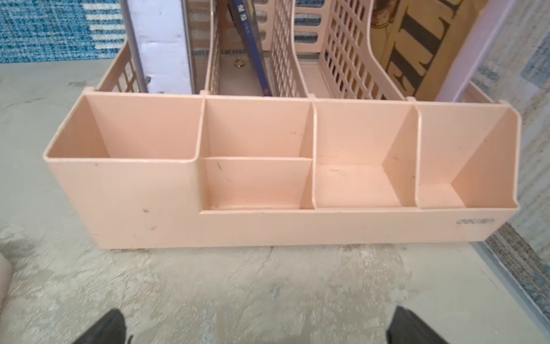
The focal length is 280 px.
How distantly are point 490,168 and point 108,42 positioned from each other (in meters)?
0.528

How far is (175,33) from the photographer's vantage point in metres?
0.236

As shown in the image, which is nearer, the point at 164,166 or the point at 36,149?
the point at 164,166

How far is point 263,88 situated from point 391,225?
0.191 m

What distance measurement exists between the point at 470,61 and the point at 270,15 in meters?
0.275

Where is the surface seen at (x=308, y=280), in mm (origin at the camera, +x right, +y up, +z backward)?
(25, -78, -221)

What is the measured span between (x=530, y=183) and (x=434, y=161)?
0.090 meters

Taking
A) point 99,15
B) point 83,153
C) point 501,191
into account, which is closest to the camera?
point 83,153

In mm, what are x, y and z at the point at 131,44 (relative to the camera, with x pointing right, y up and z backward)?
(-120, 98, -227)

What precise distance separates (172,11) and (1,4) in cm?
34.8

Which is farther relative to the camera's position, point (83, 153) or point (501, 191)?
point (501, 191)

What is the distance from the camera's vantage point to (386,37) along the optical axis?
0.297 metres

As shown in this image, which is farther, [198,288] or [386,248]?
[386,248]

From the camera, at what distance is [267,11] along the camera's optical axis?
39.7cm

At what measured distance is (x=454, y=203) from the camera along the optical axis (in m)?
0.281

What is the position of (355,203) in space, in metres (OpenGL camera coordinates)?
(0.066, -0.024, -0.239)

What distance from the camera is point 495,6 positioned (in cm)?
18.8

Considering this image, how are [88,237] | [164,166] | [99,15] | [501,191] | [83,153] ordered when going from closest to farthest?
1. [164,166]
2. [83,153]
3. [88,237]
4. [501,191]
5. [99,15]

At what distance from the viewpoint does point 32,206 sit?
23.3cm

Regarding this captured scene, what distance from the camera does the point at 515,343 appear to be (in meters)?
0.208

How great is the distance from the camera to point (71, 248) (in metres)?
0.213

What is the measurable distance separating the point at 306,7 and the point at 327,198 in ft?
0.956

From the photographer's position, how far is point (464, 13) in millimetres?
208
